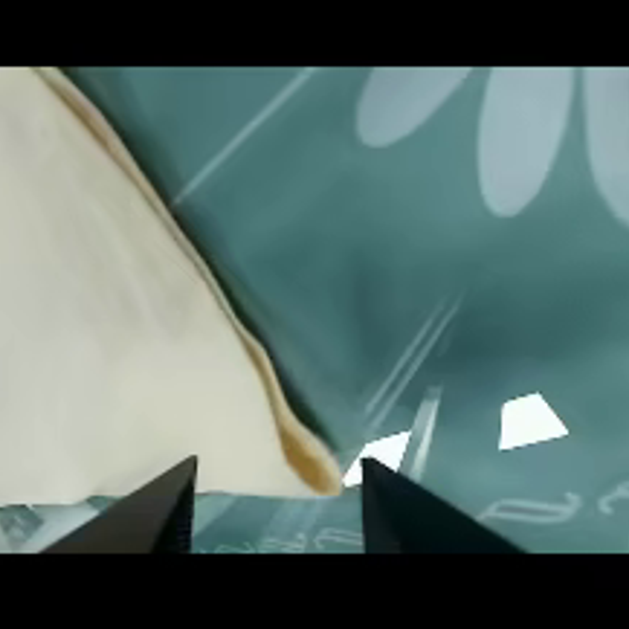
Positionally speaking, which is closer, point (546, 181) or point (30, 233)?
point (546, 181)

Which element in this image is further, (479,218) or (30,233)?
(30,233)

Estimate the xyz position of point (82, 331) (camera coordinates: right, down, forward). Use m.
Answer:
(-0.085, 0.006, 0.239)

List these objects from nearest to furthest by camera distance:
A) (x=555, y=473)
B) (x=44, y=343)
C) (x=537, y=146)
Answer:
(x=537, y=146)
(x=555, y=473)
(x=44, y=343)

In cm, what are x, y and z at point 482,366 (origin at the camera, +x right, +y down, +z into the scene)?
(4.1, 1.3, 16.6)

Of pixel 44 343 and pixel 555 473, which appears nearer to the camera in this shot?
pixel 555 473

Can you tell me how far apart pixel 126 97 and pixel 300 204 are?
0.053m

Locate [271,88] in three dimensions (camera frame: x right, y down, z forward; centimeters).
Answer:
(-1.0, -4.9, 14.8)

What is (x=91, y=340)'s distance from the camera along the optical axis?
239 mm

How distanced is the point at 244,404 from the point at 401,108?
0.113 metres

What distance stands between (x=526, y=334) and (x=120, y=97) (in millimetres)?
115

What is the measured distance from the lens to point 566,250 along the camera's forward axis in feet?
0.453

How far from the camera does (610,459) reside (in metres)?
0.164

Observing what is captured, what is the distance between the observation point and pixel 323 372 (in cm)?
19.5

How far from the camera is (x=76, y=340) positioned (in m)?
0.244

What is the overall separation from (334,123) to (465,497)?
0.382 ft

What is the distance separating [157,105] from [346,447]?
11.6 cm

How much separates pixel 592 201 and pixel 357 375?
0.264ft

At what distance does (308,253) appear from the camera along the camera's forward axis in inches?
6.71

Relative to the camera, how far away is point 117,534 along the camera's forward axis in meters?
0.133

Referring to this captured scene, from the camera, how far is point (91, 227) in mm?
201

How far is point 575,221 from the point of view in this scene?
0.134 meters

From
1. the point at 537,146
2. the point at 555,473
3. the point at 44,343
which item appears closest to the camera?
the point at 537,146
